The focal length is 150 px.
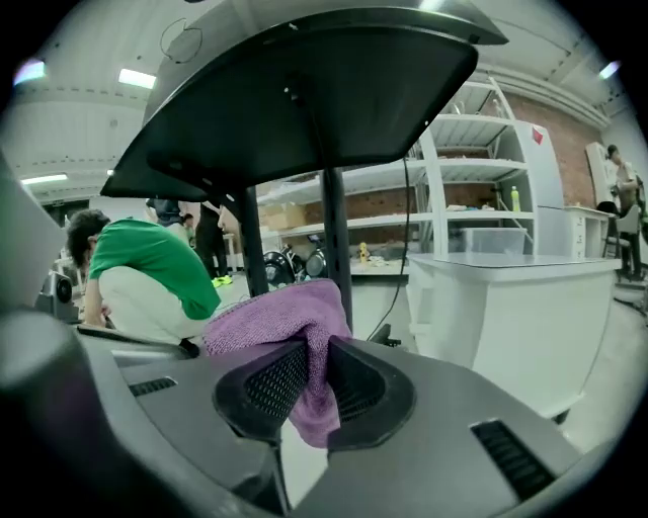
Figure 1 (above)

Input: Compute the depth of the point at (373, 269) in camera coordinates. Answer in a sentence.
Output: The depth of the point at (373, 269) is 4.1 ft.
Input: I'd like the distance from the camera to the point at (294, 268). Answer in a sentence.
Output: The estimated depth of the point at (294, 268) from the camera is 4.4 ft.
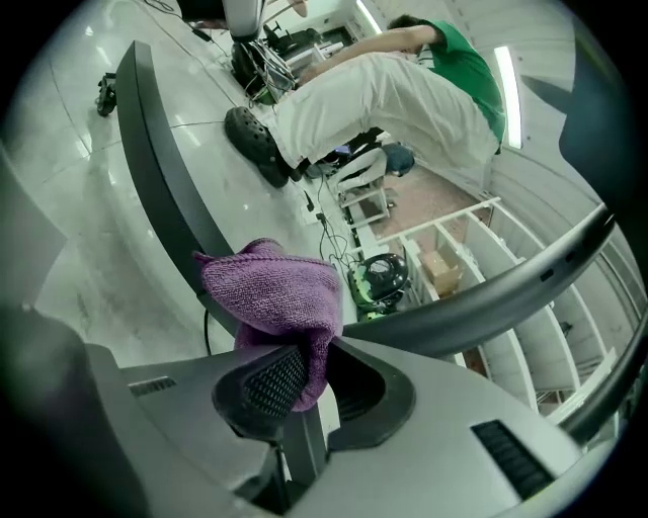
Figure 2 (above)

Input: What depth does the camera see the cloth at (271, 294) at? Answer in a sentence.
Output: From the viewpoint of this photo, the cloth at (271, 294) is 0.3 ft away.
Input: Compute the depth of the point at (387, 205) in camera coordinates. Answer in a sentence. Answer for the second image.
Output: The camera's distance to the point at (387, 205) comes out to 8.9 ft.
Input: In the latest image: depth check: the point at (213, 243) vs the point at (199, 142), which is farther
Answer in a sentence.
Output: Looking at the point at (213, 243) and the point at (199, 142), the one further back is the point at (199, 142).
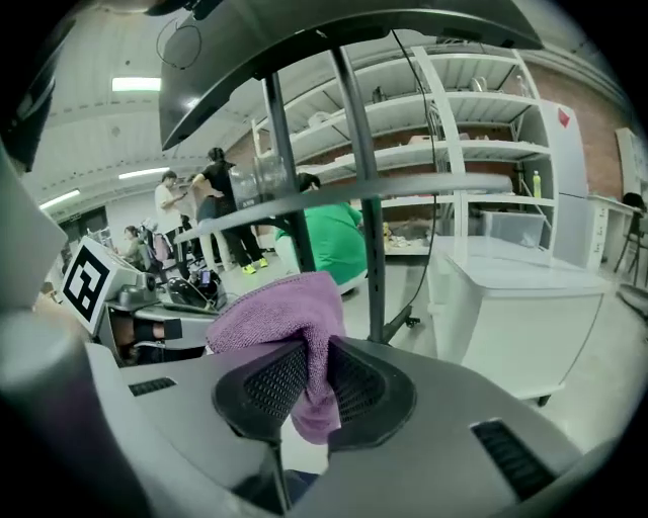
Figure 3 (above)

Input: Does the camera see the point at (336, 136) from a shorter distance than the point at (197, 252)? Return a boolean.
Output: true
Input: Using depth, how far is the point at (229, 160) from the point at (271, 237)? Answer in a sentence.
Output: Measured point to point, the point at (229, 160) and the point at (271, 237) are 6.9 ft apart.
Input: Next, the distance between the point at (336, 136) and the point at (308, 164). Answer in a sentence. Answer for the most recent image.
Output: The Euclidean distance from the point at (336, 136) to the point at (308, 164) measures 2.2 ft.
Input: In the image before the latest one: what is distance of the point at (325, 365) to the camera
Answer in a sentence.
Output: The point at (325, 365) lies at roughly 0.3 ft from the camera.
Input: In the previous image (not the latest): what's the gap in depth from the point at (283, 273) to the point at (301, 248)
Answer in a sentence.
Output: The distance from the camera to the point at (301, 248) minus the distance to the point at (283, 273) comes out to 1.5 ft.
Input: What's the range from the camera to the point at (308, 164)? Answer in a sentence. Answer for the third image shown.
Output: From where the picture was taken, the point at (308, 164) is about 6.6 ft away.
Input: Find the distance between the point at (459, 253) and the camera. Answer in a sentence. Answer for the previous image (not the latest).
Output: The point at (459, 253) has a depth from the camera of 3.5 ft.
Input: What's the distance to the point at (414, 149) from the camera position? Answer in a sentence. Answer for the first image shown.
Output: The point at (414, 149) sits 4.4 ft from the camera.
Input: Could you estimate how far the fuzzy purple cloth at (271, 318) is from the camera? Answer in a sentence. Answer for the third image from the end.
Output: The z-distance from the camera to the fuzzy purple cloth at (271, 318) is 0.3 ft.
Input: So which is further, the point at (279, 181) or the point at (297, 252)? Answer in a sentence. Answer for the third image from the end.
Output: Between the point at (279, 181) and the point at (297, 252), the more distant from the lens is the point at (279, 181).
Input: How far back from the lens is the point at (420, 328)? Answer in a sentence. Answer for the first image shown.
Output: The camera's distance to the point at (420, 328) comes out to 1.9 ft.
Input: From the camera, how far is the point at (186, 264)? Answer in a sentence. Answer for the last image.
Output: From where the picture was taken, the point at (186, 264) is about 6.5 ft away.
